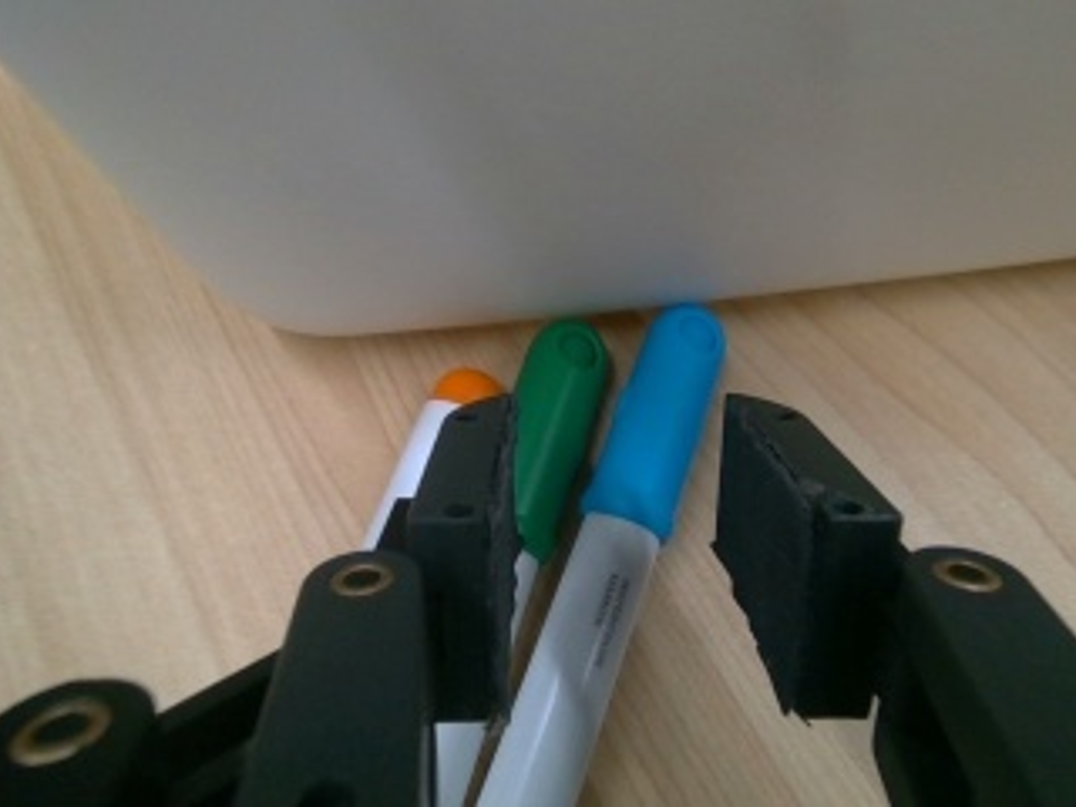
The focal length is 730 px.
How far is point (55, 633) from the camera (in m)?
0.134
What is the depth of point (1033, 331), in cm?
15.8
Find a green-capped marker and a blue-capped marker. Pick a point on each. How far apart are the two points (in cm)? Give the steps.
Green-capped marker: pixel (563, 411), depth ≈ 13.5 cm
Blue-capped marker: pixel (654, 442), depth ≈ 13.2 cm
Offset in the image plane ≈ 1.7 cm
Depth offset = 13.5 - 13.2 = 0.3 cm
Distance = √(offset in the image plane² + depth offset²) = √(1.7² + 0.3²) = 1.7 cm
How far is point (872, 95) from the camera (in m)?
0.099
